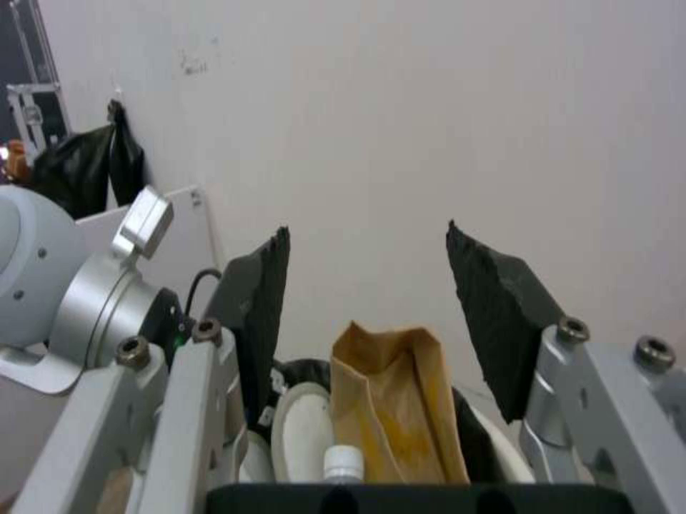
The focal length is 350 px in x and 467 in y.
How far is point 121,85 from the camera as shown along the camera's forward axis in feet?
4.134

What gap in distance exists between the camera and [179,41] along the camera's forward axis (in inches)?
37.97

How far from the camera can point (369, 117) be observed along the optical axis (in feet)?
2.107

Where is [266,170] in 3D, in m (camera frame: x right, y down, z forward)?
(-0.190, -0.160, 0.858)

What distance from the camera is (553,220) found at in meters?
0.490

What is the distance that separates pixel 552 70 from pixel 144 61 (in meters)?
1.164

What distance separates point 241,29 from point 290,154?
0.245m

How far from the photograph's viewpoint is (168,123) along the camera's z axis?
1.106m

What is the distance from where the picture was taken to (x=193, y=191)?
3.341 ft

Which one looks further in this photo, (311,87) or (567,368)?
(311,87)

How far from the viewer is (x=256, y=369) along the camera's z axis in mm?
91

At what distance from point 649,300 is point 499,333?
0.484 metres

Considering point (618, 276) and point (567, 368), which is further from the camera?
point (618, 276)

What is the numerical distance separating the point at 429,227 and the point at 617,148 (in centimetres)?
27.2

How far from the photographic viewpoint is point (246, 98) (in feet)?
2.762

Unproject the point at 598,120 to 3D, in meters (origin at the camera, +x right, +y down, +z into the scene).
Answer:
(0.318, -0.129, 0.434)

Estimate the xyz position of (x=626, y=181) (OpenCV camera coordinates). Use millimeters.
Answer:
(350, -71, 430)

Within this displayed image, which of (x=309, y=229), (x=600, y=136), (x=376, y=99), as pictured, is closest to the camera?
(x=600, y=136)

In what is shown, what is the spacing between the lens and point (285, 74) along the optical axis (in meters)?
0.746

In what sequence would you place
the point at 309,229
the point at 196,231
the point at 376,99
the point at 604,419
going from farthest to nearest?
the point at 196,231
the point at 309,229
the point at 376,99
the point at 604,419

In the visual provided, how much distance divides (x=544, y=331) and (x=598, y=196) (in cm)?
46.9

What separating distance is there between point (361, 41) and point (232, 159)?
0.465m
